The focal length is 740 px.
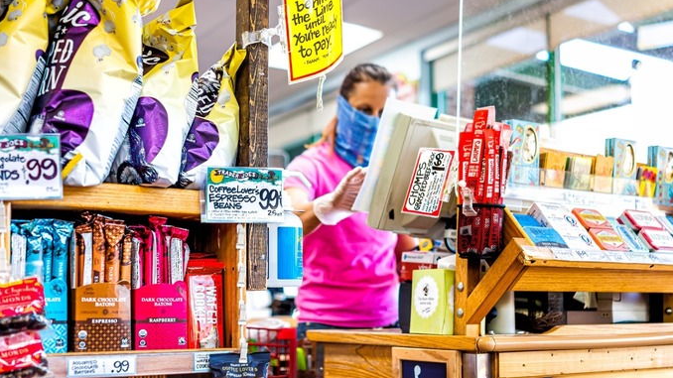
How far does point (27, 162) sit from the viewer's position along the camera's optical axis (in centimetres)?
139

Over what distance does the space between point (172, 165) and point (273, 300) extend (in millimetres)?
5729

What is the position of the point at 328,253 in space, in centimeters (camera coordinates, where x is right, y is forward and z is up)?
(-4, 316, -27)

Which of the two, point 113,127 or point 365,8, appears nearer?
point 113,127

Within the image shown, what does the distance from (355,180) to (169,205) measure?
0.95m

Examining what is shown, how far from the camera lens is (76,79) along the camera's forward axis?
4.83 ft

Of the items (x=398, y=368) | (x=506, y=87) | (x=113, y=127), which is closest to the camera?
(x=113, y=127)

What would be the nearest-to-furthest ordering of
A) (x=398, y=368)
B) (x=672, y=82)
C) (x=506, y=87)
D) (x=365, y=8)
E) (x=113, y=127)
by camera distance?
(x=113, y=127) → (x=398, y=368) → (x=506, y=87) → (x=672, y=82) → (x=365, y=8)

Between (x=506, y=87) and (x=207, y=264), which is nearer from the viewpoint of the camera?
(x=207, y=264)

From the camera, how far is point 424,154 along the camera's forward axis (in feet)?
7.29

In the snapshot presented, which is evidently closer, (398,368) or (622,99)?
(398,368)

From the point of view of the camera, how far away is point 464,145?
203cm

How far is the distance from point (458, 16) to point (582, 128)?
11.7 feet

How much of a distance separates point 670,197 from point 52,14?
2.19m

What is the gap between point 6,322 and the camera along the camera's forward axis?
1330 millimetres

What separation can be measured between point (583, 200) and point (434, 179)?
578 millimetres

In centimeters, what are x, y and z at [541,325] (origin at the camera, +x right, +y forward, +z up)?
(58, 210, -39)

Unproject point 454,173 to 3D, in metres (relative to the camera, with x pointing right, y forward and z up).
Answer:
(0.35, 2.20, 0.05)

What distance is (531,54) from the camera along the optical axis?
108 inches

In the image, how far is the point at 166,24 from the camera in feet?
5.52

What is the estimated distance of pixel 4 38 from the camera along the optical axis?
1.44 m

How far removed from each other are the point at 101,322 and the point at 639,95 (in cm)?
228

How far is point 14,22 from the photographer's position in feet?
4.77
